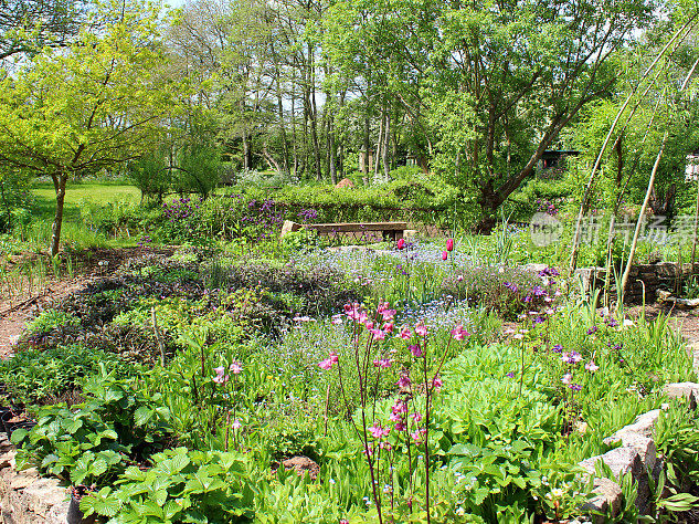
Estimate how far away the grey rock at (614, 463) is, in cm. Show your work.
Endpoints: (578, 465), (641, 461)
Real size ≈ 25.6 cm
Size in pixels = sqrt((641 - 578)^2 + (465 - 461)^2) = 63 px
Focal length ≈ 540 px
Distance from the camera = focal length * real size / size in pixels = 540 * 25.6 / 63 = 219.4 cm
